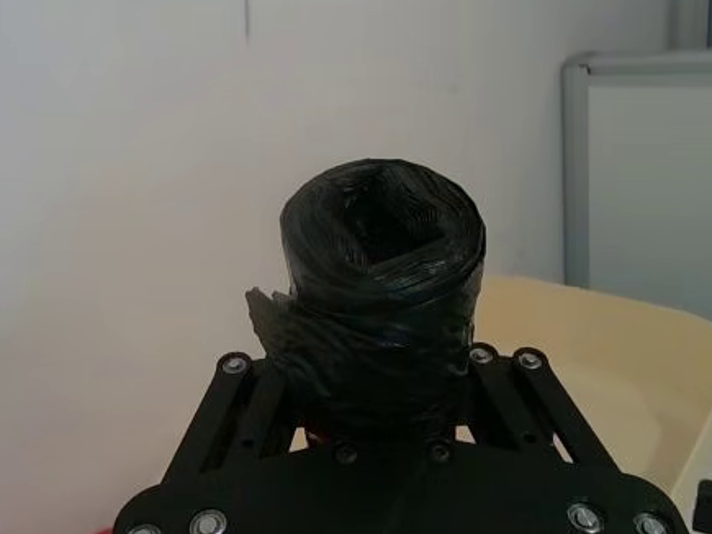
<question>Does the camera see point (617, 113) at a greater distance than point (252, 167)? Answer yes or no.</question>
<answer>Yes</answer>
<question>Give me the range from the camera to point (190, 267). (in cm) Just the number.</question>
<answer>48.4</answer>
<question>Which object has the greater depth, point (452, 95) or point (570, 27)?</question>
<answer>point (570, 27)</answer>
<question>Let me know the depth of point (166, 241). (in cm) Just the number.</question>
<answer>46.2</answer>
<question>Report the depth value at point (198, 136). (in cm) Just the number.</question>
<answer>46.1</answer>
